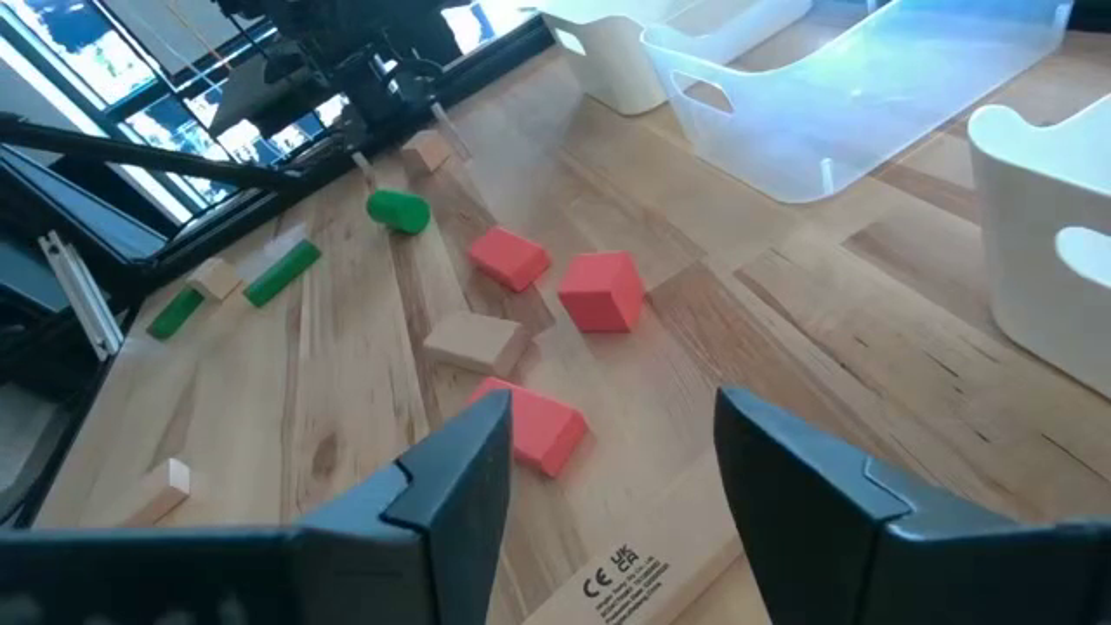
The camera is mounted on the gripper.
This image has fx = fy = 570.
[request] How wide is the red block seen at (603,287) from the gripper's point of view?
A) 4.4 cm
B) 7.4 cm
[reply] A)
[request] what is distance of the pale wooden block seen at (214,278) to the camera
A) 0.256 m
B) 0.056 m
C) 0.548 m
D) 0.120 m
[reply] C)
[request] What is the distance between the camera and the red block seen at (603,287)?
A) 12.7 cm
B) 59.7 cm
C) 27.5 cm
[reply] C)
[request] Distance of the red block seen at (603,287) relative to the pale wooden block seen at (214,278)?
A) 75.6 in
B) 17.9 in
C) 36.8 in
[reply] B)
